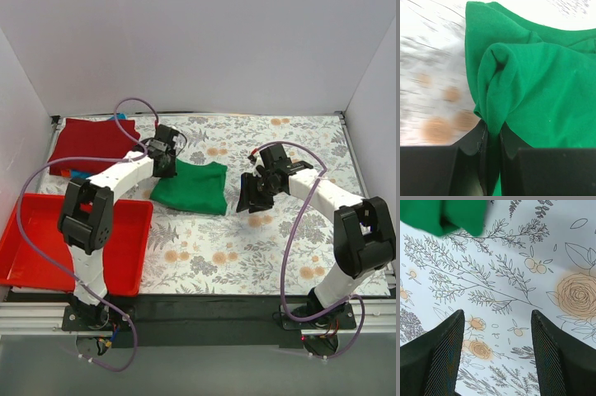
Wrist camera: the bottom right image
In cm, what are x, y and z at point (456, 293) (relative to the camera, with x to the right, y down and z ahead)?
(-4.3, -0.5, 24.8)

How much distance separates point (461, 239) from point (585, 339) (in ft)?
0.456

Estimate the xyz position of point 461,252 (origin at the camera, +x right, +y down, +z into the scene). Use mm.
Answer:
(-34, -42, 217)

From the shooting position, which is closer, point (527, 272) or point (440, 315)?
point (527, 272)

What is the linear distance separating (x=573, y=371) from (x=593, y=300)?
0.132m

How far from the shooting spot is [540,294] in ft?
0.666

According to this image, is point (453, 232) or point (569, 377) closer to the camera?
point (569, 377)

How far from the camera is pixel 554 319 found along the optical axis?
21.0 centimetres

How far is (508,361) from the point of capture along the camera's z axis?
26.7 cm

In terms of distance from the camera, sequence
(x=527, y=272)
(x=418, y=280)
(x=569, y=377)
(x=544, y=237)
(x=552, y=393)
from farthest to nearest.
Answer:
(x=418, y=280)
(x=527, y=272)
(x=544, y=237)
(x=552, y=393)
(x=569, y=377)

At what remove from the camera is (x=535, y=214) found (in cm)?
16.8

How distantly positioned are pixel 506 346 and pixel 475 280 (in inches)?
3.16

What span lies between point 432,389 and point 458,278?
16.2cm

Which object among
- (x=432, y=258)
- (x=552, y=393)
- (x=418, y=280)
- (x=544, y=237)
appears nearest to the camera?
(x=552, y=393)

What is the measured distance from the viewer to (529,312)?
218 mm

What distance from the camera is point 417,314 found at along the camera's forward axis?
0.983 feet

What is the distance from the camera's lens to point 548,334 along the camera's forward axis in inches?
4.04

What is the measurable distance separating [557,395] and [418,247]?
204mm

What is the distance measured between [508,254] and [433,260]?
0.279ft

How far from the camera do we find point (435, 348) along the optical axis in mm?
88

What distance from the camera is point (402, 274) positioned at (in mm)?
272

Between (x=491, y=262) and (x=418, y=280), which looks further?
(x=418, y=280)

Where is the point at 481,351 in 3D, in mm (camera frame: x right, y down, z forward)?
(-19, 61, 279)
